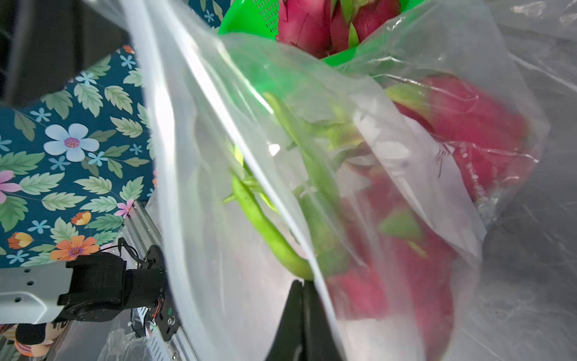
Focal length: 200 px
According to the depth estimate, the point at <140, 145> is 58 cm from the camera.
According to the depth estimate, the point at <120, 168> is 57 cm from the camera.
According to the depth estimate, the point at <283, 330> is 6 cm from the camera.
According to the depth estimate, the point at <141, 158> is 59 cm from the camera.
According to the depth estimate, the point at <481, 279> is 19 cm from the camera.
